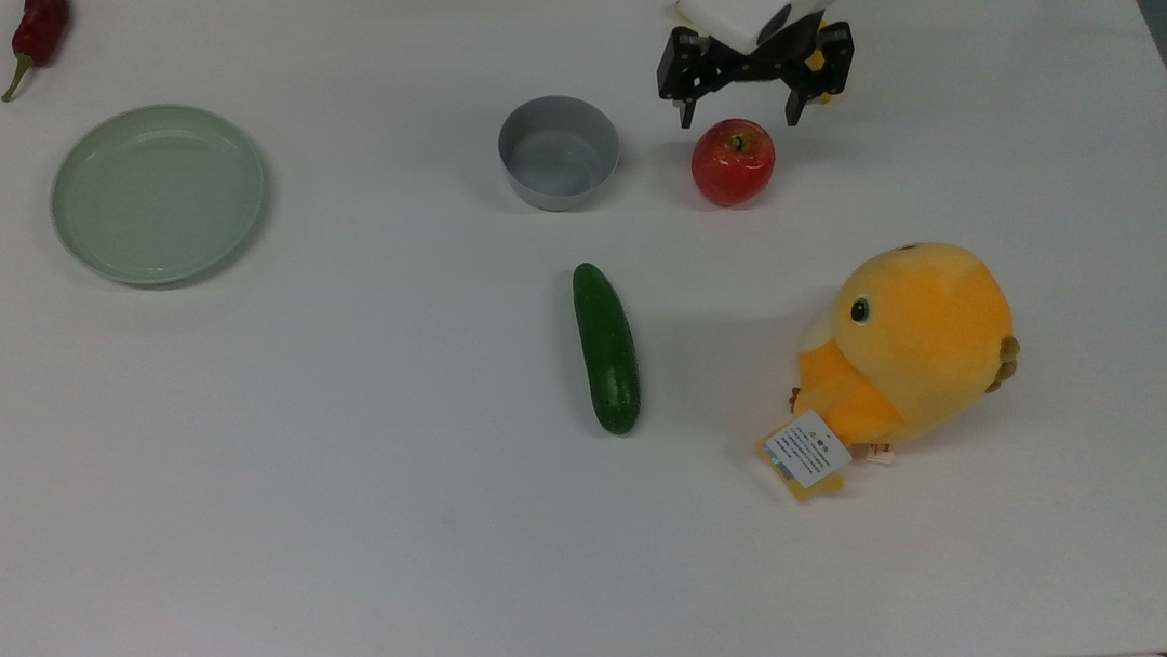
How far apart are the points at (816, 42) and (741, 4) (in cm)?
14.2
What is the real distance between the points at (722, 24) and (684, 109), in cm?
17.9
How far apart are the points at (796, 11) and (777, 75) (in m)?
0.11
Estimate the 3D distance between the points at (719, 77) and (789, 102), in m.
0.10
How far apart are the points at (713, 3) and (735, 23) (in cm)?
2.1
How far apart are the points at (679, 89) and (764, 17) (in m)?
0.17
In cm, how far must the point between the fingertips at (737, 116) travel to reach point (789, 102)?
4.5
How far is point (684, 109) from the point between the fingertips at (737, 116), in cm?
5.5
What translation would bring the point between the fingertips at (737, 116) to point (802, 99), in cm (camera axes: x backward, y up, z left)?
3.7, 0.7, -4.6
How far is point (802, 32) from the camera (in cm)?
71.5
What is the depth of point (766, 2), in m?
0.65
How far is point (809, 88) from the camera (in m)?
0.80
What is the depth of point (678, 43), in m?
0.77
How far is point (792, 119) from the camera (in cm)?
84.3
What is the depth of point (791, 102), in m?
0.84
